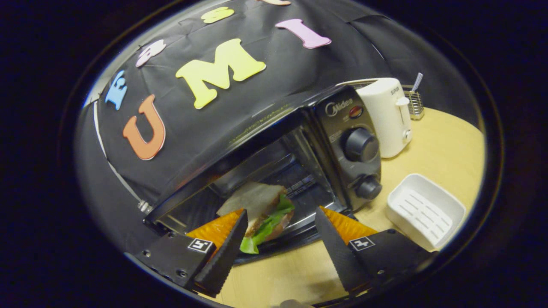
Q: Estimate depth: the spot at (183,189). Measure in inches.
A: 4.2 inches
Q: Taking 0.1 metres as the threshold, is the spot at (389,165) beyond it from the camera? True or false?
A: true
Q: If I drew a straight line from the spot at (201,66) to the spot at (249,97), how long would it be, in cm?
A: 32.3 centimetres
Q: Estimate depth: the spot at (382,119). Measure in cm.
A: 17.9 centimetres
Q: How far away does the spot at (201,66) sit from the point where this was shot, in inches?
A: 16.2 inches
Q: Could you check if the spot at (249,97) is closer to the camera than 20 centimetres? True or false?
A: false
